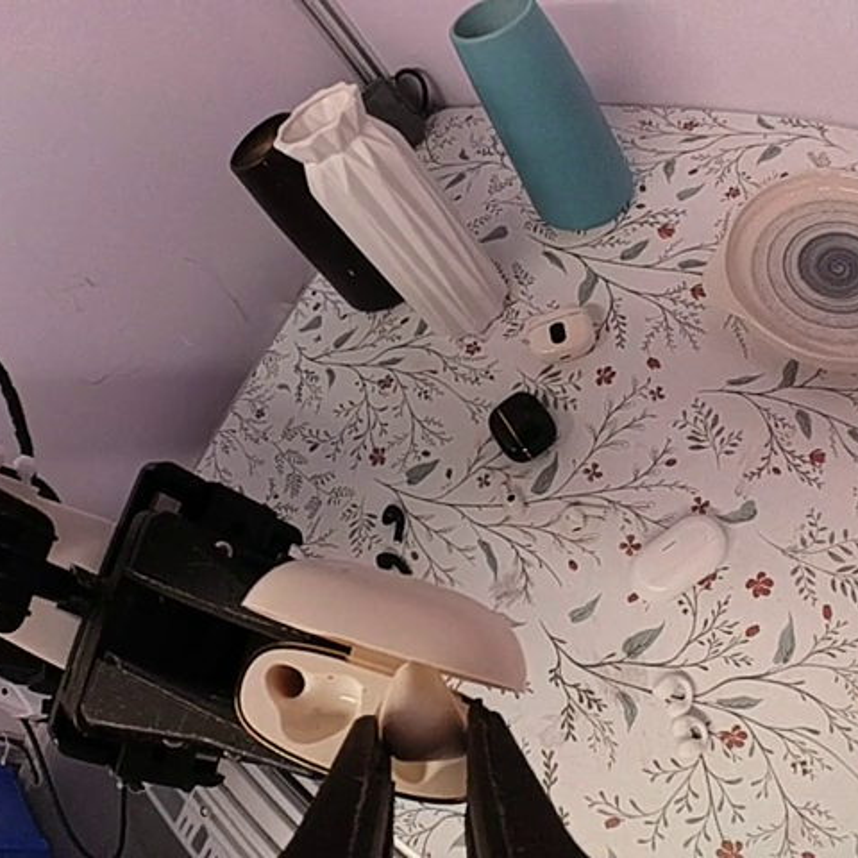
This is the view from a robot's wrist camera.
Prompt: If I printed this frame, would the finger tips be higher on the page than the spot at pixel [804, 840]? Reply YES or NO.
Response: YES.

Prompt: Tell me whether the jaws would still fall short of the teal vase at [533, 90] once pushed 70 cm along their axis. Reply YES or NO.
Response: NO

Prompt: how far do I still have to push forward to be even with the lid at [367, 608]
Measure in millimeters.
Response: About 13 mm.

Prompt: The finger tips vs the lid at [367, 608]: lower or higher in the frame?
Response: In the frame, the finger tips appear lower than the lid at [367, 608].

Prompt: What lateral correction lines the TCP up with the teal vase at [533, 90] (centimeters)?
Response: I'd say 9 cm to the right.

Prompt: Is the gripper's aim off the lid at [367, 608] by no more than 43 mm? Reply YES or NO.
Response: YES

